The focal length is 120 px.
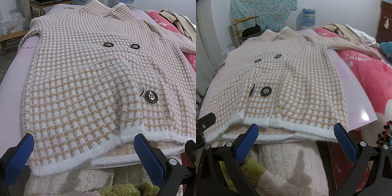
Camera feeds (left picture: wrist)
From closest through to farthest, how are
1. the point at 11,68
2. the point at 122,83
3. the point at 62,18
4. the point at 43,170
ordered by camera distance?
the point at 43,170 < the point at 122,83 < the point at 11,68 < the point at 62,18

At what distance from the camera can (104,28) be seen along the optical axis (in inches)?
14.92

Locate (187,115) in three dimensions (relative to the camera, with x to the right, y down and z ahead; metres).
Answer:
(0.198, 0.036, 0.219)

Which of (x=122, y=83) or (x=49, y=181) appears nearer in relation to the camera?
(x=49, y=181)

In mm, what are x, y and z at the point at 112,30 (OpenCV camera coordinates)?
(56, -229, 374)

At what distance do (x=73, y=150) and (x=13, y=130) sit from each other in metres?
0.113

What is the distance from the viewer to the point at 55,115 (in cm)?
17.8

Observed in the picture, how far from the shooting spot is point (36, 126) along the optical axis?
16.5cm

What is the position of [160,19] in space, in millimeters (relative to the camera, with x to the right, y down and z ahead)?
(386, -455, 556)

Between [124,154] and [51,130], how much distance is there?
11.6cm

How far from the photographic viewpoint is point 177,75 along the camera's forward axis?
0.983ft

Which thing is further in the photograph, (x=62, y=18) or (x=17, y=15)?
(x=17, y=15)

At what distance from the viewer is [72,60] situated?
0.832ft

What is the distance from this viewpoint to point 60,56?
259mm

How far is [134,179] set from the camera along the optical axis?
179 millimetres

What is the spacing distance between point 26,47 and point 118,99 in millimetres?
285

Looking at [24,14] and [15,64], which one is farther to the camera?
[24,14]

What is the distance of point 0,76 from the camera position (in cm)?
78.1

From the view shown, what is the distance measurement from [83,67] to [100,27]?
0.235 m

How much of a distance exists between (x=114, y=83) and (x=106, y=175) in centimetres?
15.5

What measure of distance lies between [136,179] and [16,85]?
0.975 feet

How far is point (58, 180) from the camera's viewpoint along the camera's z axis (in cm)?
14.8

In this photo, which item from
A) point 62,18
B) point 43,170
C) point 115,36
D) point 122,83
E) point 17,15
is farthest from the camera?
point 17,15
